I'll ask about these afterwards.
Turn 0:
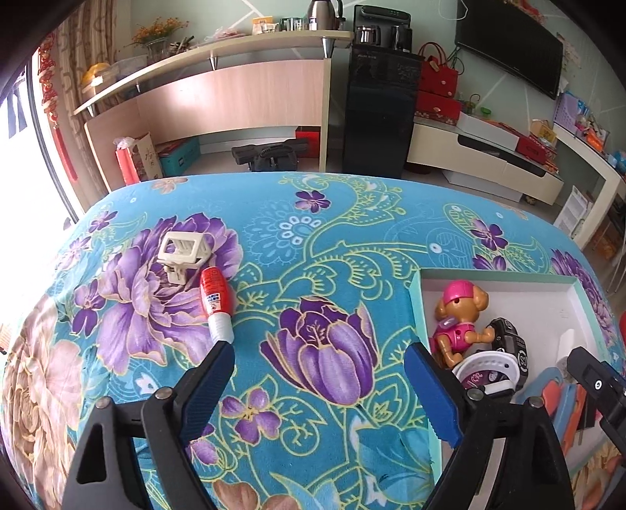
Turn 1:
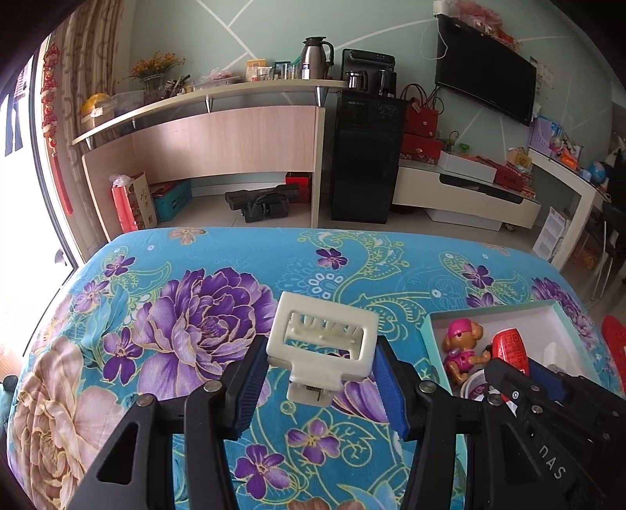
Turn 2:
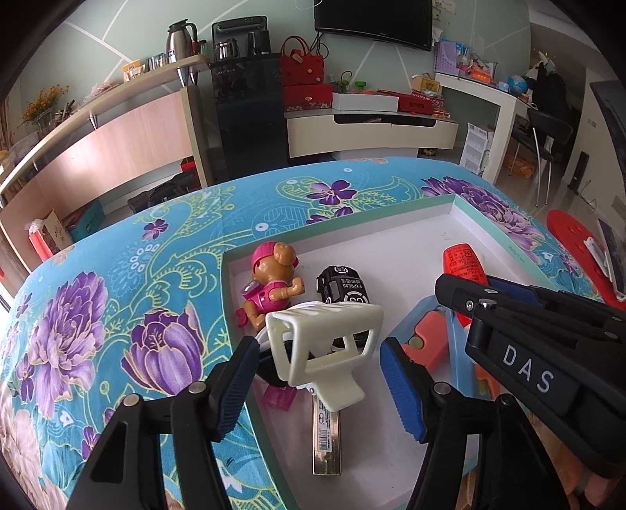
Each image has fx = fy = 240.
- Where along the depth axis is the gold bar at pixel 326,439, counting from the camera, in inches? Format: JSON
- {"answer_in": 4.3}
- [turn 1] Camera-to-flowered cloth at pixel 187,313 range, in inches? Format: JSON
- {"answer_in": 10.2}
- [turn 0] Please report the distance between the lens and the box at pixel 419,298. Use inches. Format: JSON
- {"answer_in": 7.0}
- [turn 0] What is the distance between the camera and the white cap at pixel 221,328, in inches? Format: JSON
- {"answer_in": 6.7}
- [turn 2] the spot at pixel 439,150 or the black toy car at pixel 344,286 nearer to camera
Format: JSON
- {"answer": "black toy car at pixel 344,286"}
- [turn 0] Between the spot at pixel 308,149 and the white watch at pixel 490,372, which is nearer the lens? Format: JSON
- {"answer": "white watch at pixel 490,372"}
